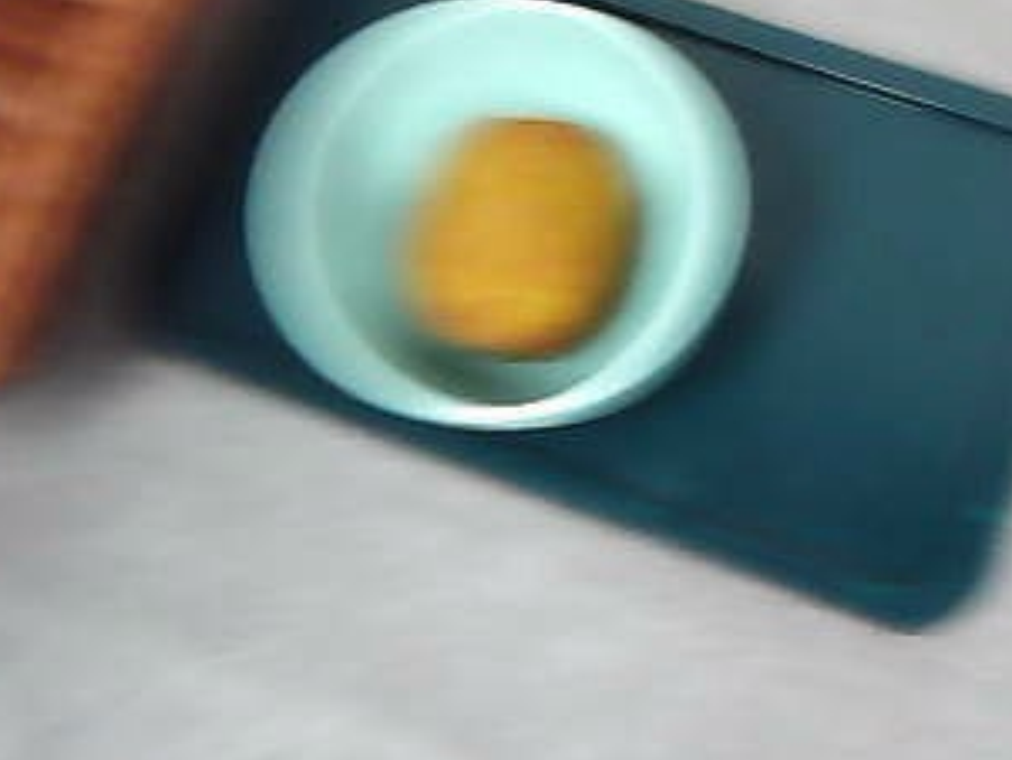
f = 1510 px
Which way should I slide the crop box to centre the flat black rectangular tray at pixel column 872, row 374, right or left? right
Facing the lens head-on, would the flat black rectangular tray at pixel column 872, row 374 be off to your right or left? left
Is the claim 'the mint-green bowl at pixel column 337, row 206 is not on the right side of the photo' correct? yes
